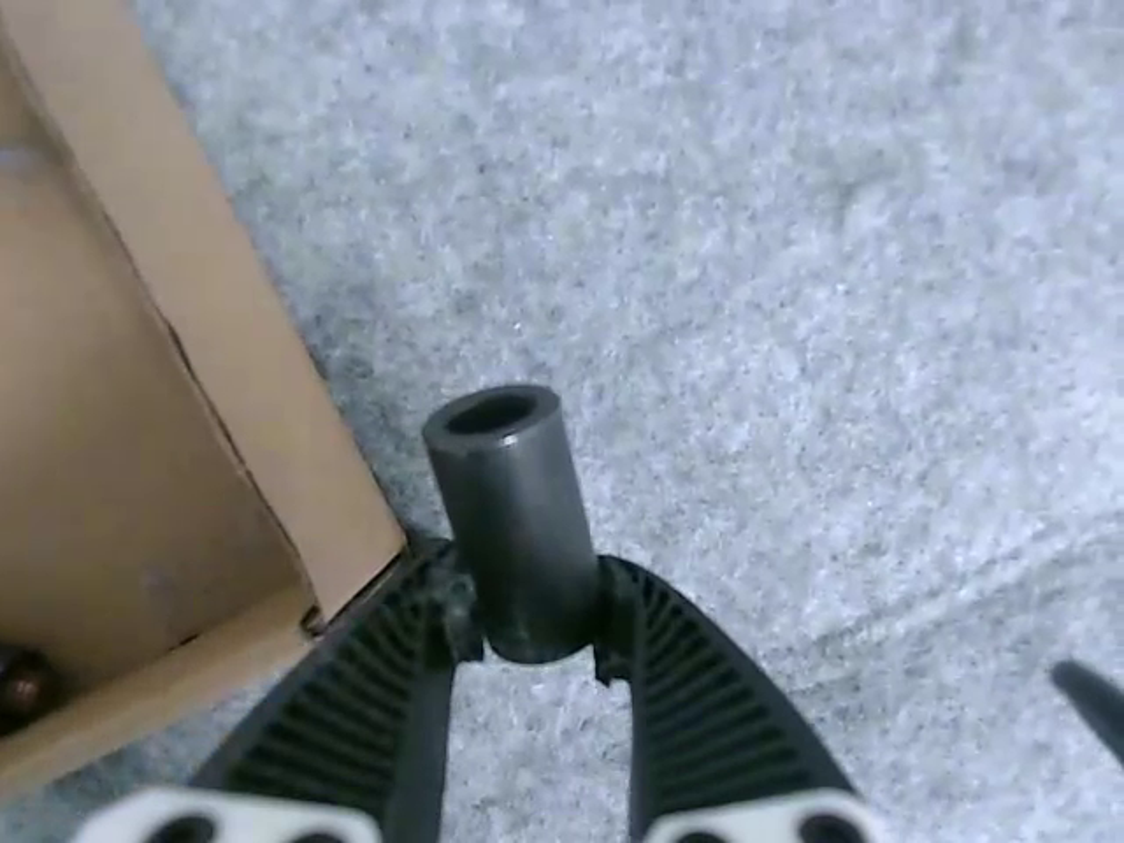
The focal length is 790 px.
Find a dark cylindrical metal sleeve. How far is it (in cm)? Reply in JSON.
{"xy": [497, 443], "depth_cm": 10.1}
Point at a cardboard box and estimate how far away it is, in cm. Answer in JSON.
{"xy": [194, 504], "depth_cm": 17.6}
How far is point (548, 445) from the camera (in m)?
0.105
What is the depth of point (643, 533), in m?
0.172
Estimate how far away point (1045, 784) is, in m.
0.170
